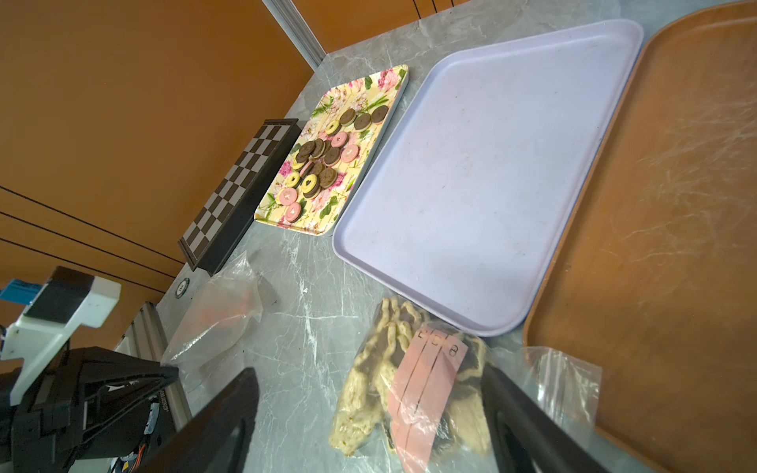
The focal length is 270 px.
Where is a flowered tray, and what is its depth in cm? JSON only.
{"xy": [377, 89], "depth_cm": 46.6}
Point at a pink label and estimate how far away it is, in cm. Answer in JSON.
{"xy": [427, 371], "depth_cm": 18.1}
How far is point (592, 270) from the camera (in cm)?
18.2
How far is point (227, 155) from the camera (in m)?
0.67
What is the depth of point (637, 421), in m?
0.14
